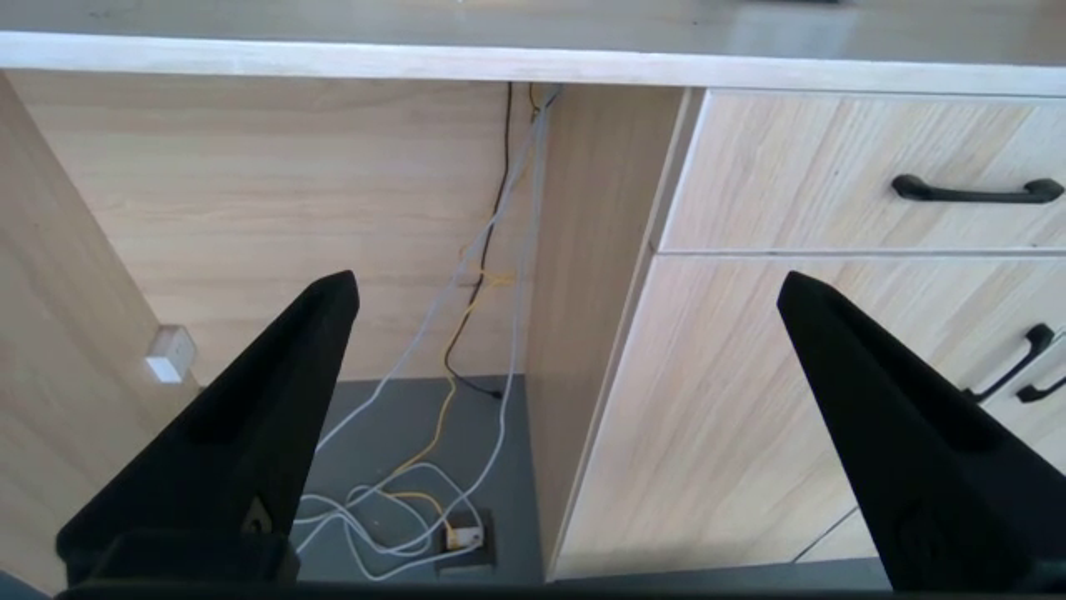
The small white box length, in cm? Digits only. 10.8
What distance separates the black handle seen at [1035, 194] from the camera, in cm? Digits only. 40.3
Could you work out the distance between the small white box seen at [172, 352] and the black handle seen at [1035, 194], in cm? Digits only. 125.6
